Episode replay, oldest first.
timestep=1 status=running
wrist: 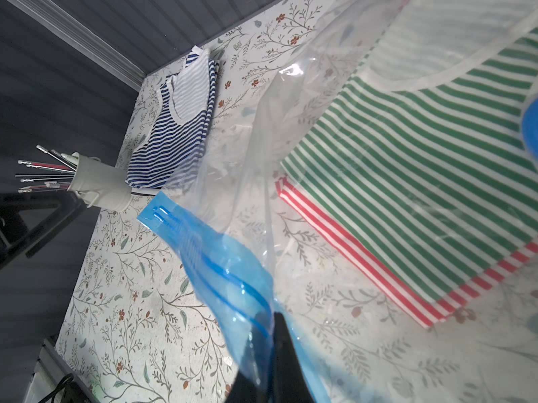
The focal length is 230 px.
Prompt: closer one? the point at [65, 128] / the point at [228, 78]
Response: the point at [228, 78]

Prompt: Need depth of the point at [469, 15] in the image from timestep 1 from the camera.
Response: about 7.2 in

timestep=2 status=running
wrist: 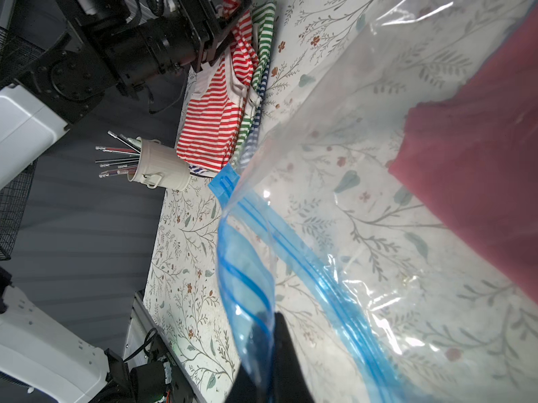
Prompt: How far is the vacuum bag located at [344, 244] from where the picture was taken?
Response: about 9.5 in

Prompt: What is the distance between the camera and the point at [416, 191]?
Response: about 7.8 in

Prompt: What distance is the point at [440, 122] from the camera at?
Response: about 7.6 in

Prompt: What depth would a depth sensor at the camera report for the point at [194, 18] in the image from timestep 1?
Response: about 20.8 in

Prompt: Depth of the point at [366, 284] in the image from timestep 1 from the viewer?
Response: about 8.7 in

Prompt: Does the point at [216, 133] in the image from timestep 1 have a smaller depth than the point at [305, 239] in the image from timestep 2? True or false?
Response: false

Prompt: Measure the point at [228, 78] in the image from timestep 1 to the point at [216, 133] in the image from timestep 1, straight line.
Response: about 4.6 in

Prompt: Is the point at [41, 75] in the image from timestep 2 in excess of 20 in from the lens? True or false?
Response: false

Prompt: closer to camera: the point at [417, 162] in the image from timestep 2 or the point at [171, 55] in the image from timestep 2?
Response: the point at [417, 162] in the image from timestep 2

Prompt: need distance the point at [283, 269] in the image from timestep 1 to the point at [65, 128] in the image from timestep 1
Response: about 26.9 in

